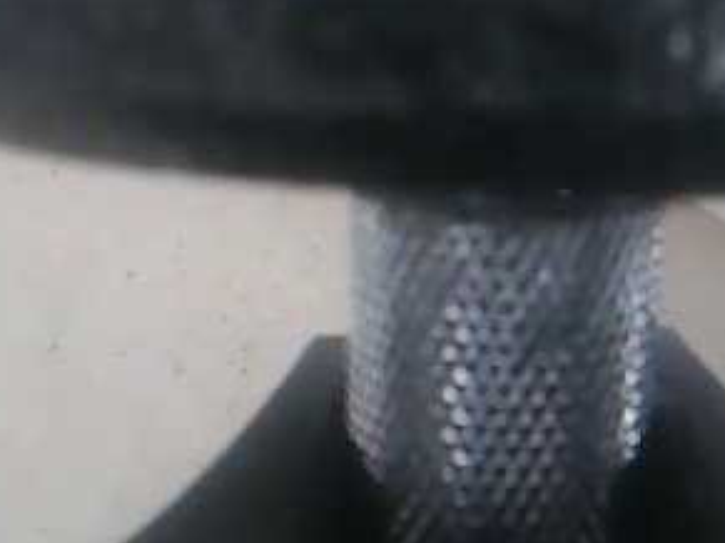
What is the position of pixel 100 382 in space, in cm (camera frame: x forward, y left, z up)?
(25.4, 5.2, -2.2)

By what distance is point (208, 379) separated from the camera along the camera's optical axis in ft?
0.81

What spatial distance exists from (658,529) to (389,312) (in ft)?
0.09

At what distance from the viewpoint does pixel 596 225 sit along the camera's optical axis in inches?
3.65

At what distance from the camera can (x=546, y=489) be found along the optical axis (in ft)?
0.32

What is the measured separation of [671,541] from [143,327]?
172 mm

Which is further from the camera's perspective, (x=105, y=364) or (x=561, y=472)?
(x=105, y=364)

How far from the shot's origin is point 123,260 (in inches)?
10.30

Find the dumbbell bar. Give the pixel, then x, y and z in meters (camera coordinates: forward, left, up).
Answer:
[504,300], at (0.094, -0.011, -0.002)

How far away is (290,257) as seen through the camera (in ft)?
0.81

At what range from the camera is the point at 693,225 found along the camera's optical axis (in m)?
0.22

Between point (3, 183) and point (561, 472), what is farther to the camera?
point (3, 183)

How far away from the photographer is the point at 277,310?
0.24 m

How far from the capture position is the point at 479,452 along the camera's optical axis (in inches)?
3.81

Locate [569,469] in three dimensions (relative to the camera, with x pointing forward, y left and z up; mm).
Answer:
(97, -16, -16)
